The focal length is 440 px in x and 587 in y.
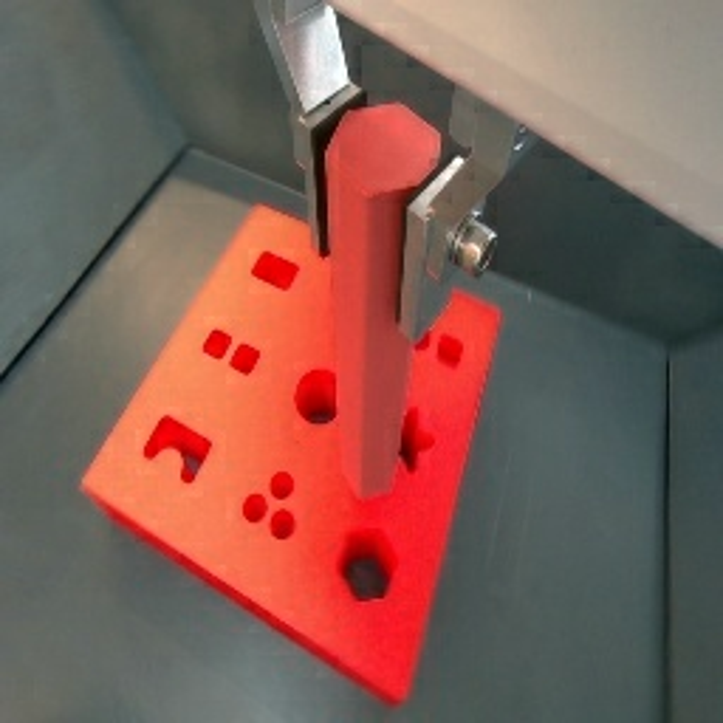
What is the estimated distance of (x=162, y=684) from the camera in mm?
281

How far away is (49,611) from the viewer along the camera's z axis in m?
0.297

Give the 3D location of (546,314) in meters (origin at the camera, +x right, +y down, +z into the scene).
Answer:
(0.185, -0.033, 0.422)

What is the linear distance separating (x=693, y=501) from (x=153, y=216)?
51.6 centimetres

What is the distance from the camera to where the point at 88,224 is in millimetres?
426

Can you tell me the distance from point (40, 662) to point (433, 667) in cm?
25.6

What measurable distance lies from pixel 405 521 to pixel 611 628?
162mm

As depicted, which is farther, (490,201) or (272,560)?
(490,201)

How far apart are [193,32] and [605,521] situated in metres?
0.489

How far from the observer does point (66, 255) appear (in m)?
0.410

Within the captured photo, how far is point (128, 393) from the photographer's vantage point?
36.9 cm

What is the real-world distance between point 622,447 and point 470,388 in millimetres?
148

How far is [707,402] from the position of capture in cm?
34.4

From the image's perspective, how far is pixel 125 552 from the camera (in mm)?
315

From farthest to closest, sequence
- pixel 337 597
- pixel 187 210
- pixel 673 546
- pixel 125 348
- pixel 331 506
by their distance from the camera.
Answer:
pixel 187 210
pixel 125 348
pixel 673 546
pixel 331 506
pixel 337 597

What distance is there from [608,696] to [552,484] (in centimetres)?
11.1

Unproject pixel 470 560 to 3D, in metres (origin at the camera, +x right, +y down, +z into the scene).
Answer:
(0.085, 0.109, 0.321)

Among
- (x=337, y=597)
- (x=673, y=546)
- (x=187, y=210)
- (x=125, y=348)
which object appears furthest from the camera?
(x=187, y=210)

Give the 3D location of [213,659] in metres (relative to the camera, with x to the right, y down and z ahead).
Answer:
(-0.092, 0.148, 0.288)

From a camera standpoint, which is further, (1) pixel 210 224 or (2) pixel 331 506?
(1) pixel 210 224

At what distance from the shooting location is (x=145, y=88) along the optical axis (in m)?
0.476

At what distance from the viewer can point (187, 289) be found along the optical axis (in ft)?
1.375

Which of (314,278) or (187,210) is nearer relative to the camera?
(314,278)
